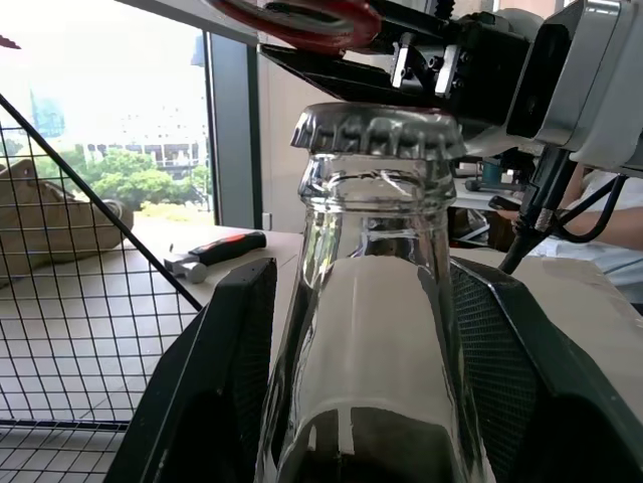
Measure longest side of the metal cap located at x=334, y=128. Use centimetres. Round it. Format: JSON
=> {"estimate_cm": 3}
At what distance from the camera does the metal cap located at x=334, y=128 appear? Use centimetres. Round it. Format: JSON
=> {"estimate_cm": 8}
